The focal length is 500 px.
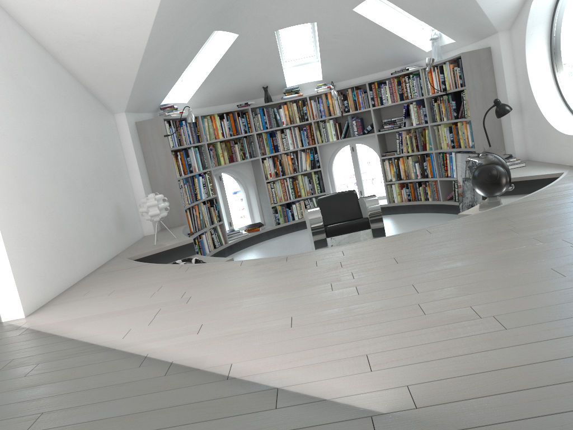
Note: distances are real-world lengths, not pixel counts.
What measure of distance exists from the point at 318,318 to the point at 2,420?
1.35 meters

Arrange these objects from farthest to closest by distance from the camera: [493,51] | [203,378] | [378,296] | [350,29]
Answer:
[350,29] → [493,51] → [378,296] → [203,378]

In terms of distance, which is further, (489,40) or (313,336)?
(489,40)

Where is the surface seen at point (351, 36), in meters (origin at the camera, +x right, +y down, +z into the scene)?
(0.91, -2.27, 6.90)

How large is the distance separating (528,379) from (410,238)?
1.91 m

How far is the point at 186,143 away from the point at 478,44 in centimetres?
392

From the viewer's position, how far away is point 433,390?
1542mm

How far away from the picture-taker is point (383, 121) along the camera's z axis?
7.53 metres

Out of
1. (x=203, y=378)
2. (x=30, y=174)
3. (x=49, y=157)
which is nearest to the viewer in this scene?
(x=203, y=378)

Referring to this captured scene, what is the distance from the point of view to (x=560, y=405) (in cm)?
135

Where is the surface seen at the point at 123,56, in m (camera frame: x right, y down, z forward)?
(-1.56, -1.38, 4.75)

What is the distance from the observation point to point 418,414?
144 cm

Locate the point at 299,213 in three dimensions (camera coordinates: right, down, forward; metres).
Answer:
(0.21, 0.21, 7.89)

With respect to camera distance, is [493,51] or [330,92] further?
[330,92]

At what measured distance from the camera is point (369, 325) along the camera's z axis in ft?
6.96

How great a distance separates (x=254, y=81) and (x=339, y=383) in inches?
248

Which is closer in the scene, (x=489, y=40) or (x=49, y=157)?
(x=49, y=157)

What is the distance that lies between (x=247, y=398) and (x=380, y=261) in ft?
4.85

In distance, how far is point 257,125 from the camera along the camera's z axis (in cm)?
764

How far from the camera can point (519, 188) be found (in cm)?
480

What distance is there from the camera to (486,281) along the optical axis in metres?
2.33

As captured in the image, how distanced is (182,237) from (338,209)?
1903 mm

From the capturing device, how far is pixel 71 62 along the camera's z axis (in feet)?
15.4
